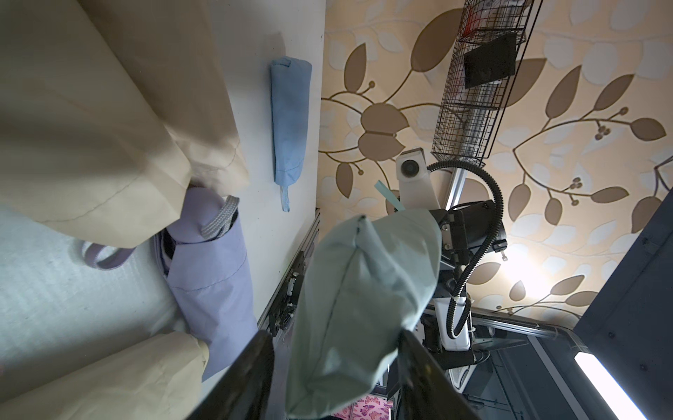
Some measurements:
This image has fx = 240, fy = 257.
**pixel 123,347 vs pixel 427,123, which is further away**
pixel 427,123

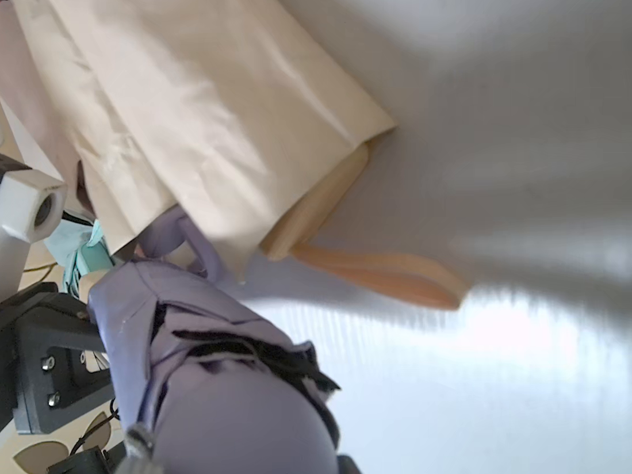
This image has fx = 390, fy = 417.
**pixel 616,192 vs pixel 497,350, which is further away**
pixel 497,350

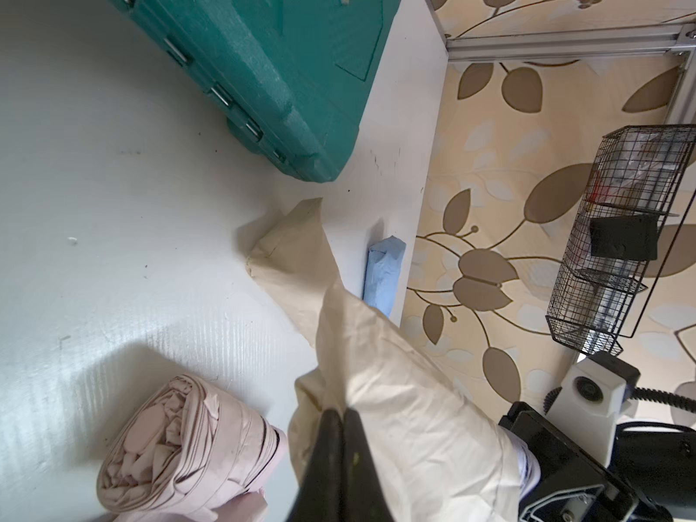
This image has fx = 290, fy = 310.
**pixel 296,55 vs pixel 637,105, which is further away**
pixel 637,105

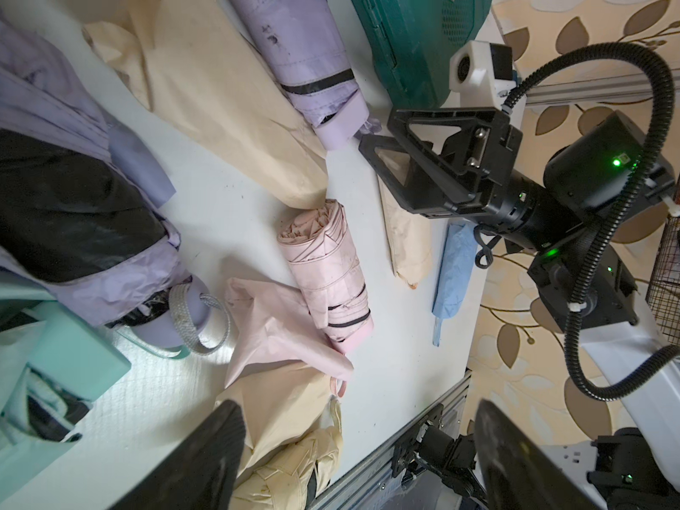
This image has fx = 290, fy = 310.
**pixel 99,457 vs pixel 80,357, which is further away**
pixel 99,457

